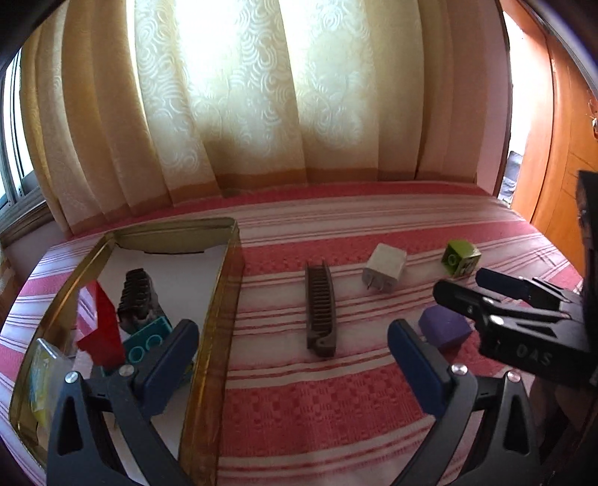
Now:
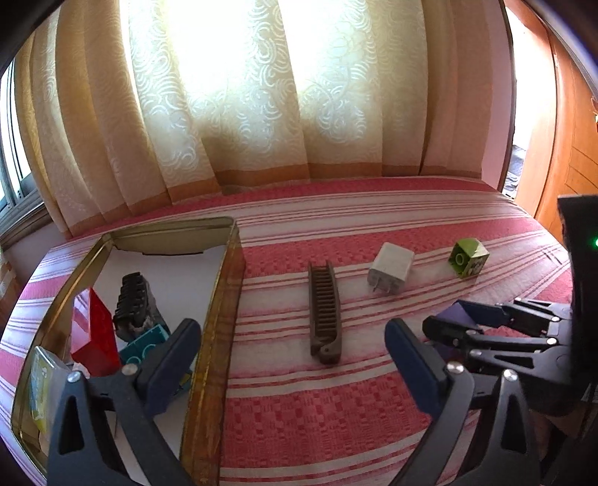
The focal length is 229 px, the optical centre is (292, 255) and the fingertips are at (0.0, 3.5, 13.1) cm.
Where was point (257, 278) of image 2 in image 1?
[256, 276]
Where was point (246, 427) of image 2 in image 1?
[244, 417]
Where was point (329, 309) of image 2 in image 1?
[324, 305]
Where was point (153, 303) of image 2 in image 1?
[155, 299]
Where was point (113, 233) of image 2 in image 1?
[116, 231]
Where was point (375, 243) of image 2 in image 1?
[369, 244]
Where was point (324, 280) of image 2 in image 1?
[320, 278]
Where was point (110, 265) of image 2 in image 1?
[113, 263]
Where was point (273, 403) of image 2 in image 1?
[271, 393]
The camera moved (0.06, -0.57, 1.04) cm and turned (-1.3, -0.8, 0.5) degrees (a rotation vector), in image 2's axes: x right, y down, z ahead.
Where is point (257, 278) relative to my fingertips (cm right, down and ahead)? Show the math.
Same point in image 1: (256, 276)
Lens distortion: small
Without the rotation = (256, 276) rotated by (1.3, 0.8, -0.5) degrees = (259, 271)
Parallax in y = 271 − 278 = -7 px, too small to triangulate
Estimated depth ≈ 22.6 cm
Right of the camera = (x − centre x) × depth / focal length = (257 − 292) × 22.6 / 229 = -3.5 cm
Down from the camera = (y − centre y) × depth / focal length = (278 − 255) × 22.6 / 229 = 2.3 cm
Offset = (right, down, depth) − fingertips = (-3.5, 2.3, 22.6) − (0.0, 3.5, 13.1) = (-3.5, -1.2, 9.5) cm
Would closing now pinch that exact spot? no
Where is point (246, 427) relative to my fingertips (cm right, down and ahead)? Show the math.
Same point in image 1: (244, 417)
Lens distortion: too large to triangulate
Estimated depth ≈ 11.7 cm
Right of the camera ≈ -3.1 cm
Down from the camera ≈ 11.3 cm
Offset = (right, down, depth) − fingertips = (-3.1, 11.3, 11.7) − (0.0, 3.5, 13.1) = (-3.1, 7.8, -1.4) cm
Would closing now pinch that exact spot? no
